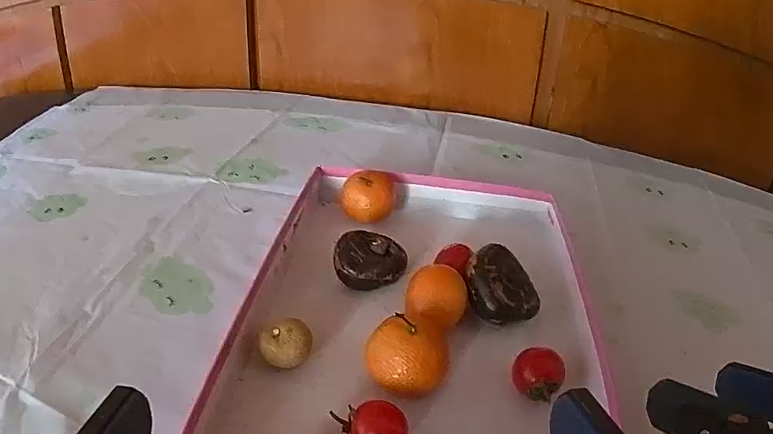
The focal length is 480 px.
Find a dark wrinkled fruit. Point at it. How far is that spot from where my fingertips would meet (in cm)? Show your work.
Where the fingertips would meet: at (348, 372), depth ≈ 13.1 cm
Dark wrinkled fruit: at (368, 258), depth ≈ 28.6 cm
Forward = object depth - fingertip depth = 28.6 - 13.1 = 15.5 cm
Right of the fingertips ≈ 1.1 cm
Down from the fingertips ≈ -2.8 cm
Distance = √(forward² + right² + down²) = √(15.5² + 1.1² + (-2.8)²) = 15.8 cm
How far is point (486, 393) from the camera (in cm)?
23.6
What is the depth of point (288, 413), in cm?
22.4
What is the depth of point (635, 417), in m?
0.222
